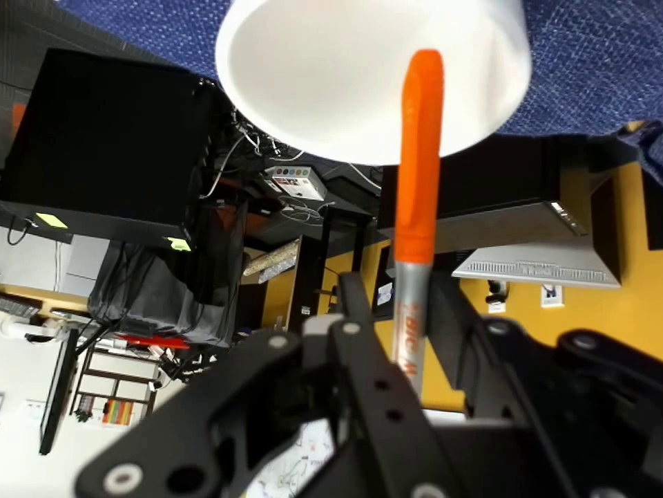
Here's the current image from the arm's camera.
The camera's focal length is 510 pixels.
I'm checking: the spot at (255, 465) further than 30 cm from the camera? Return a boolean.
false
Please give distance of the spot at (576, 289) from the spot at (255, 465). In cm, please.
The distance is about 170.0 cm.
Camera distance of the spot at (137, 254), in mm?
Roughly 1591 mm from the viewpoint.
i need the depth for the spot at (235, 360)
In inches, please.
Estimated at 4.5 in.
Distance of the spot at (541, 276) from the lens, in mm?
The camera is 1479 mm from the spot at (541, 276).
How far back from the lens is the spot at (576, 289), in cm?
Depth: 162.1 cm.
